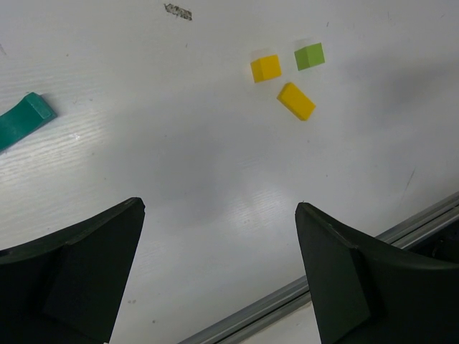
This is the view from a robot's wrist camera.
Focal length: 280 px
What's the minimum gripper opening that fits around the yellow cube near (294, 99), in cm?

Looks like 2.8 cm.

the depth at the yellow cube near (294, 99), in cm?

I'd estimate 36.6 cm.

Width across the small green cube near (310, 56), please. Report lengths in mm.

Something like 34 mm.

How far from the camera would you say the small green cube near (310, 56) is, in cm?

35.1 cm.

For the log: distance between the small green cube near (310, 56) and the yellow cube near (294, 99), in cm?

Approximately 5.5 cm.

